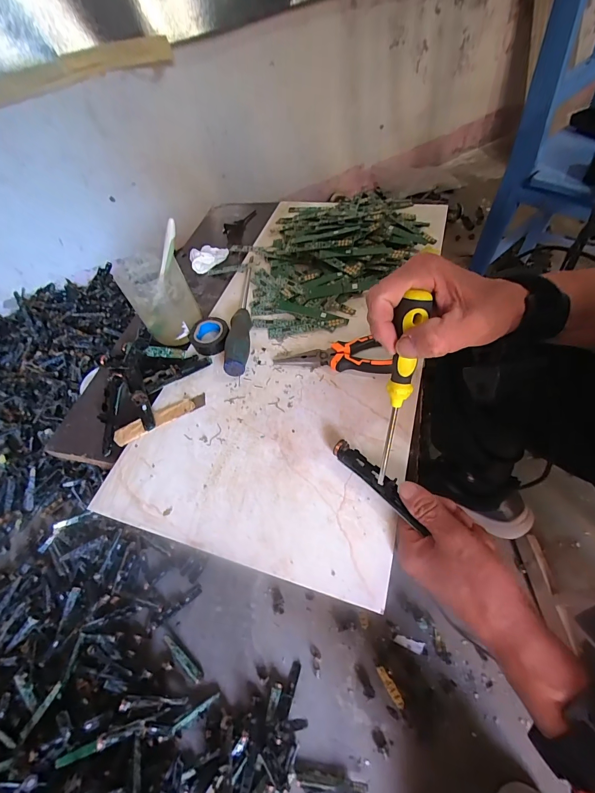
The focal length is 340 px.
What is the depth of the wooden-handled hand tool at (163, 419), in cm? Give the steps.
Edge pixels: (114, 442), (204, 395)
True span across the line of sight ≈ 11.9 cm
Span in the image = √((204 - 114)² + (442 - 395)²) = 102 px
Depth = focal length × true span / span in the image = 340 × 11.9 / 102 = 39.7 cm
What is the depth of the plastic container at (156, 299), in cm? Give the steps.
Edge pixels: (137, 256), (182, 345)
True span across the line of sight ≈ 13.3 cm
Span in the image = √((182 - 137)² + (345 - 256)²) = 100 px
Depth = focal length × true span / span in the image = 340 × 13.3 / 100 = 45.2 cm
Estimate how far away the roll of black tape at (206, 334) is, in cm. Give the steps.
Edge pixels: (189, 335), (227, 335)
True span across the line of sight ≈ 5.1 cm
Span in the image = 227 - 189 = 38 px
Depth = focal length × true span / span in the image = 340 × 5.1 / 38 = 45.6 cm
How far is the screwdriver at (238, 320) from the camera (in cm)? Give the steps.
Edge pixels: (247, 265), (238, 376)
True span across the line of sight ≈ 15.6 cm
Span in the image = √((247 - 238)² + (376 - 265)²) = 111 px
Depth = focal length × true span / span in the image = 340 × 15.6 / 111 = 47.8 cm
